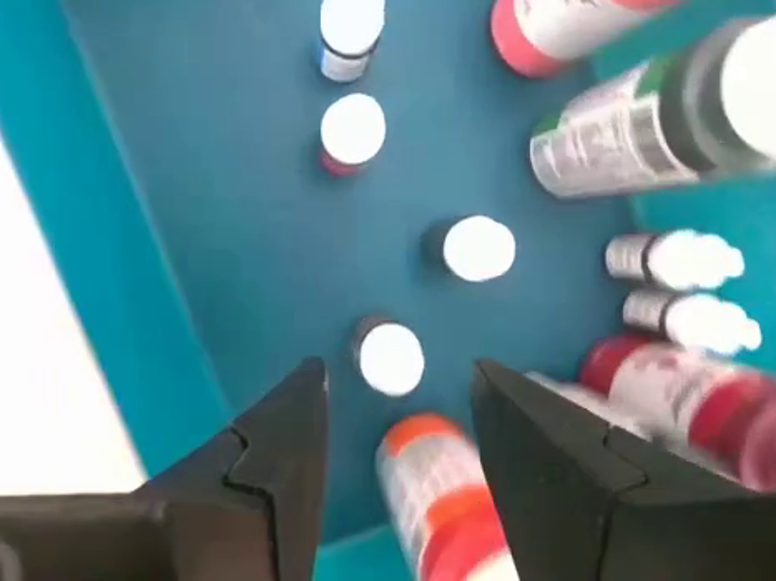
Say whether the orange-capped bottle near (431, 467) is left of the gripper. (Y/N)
N
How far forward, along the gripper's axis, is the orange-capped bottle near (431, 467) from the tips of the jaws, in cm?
The along-axis distance from the fingertips to the orange-capped bottle near (431, 467) works out to 2.6 cm.
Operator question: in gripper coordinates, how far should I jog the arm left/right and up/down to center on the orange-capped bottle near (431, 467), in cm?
The sideways and vertical offset from the gripper's axis to the orange-capped bottle near (431, 467) is 1.2 cm right and 4.4 cm down.
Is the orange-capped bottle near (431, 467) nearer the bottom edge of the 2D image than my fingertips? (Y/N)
Y.
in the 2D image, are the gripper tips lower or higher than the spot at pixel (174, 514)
The gripper tips are higher in the 2D image.
